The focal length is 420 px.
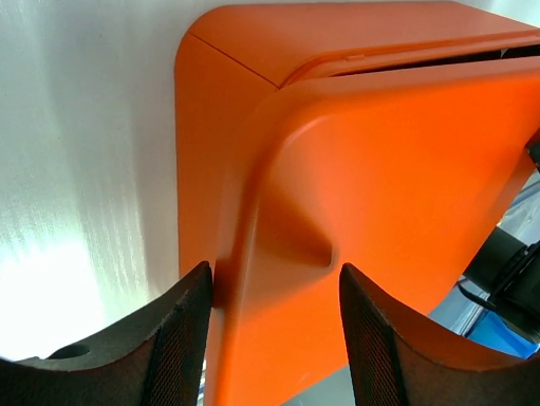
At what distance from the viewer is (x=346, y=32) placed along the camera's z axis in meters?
0.141

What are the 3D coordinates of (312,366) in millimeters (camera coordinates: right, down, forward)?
(21, 80, 200)

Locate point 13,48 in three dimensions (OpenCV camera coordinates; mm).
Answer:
(-70, -42, 117)

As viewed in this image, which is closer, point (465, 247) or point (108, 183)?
point (108, 183)

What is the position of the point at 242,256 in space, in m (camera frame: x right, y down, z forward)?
(-0.008, 0.016, 0.122)

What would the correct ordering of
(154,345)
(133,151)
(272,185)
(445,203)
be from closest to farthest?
(154,345)
(272,185)
(133,151)
(445,203)

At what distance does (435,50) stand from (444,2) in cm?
8.7

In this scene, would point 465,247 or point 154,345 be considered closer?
point 154,345

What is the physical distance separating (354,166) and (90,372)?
0.093 meters

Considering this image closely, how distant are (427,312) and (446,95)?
184 millimetres

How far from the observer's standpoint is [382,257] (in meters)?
0.175

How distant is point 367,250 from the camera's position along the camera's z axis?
0.534 feet

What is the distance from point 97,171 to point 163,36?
0.053 metres

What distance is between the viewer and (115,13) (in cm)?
12.8

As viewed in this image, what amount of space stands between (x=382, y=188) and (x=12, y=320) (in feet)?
0.499

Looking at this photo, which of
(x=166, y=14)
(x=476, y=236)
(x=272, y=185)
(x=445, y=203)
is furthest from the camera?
(x=476, y=236)

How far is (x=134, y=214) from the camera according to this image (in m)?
0.173

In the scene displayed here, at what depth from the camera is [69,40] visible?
124 millimetres

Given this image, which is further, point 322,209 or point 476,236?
point 476,236

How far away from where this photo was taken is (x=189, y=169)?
0.536 feet

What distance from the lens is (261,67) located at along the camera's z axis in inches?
4.70

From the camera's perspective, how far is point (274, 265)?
5.19 inches

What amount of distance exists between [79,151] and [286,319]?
3.77 inches
